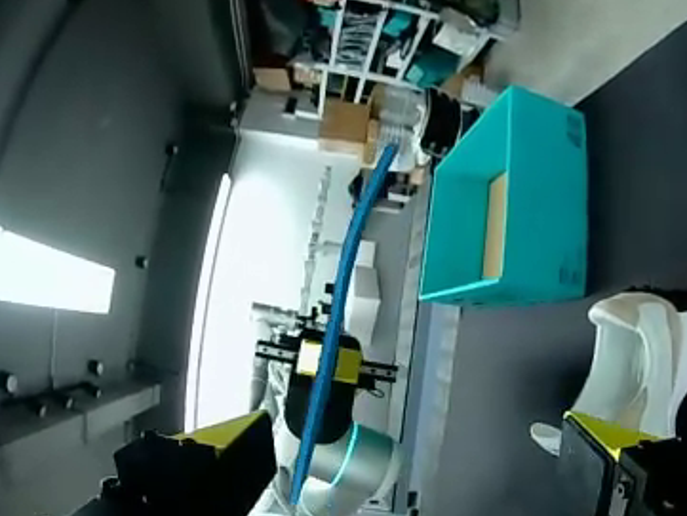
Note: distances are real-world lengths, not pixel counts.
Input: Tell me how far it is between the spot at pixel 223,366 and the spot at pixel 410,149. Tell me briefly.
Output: Estimated: 3.46 meters.
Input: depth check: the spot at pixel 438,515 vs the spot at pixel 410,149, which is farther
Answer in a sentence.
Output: I'd go with the spot at pixel 410,149.
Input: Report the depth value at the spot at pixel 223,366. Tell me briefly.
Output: Estimated at 4.70 meters.
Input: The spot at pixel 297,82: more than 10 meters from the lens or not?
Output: no
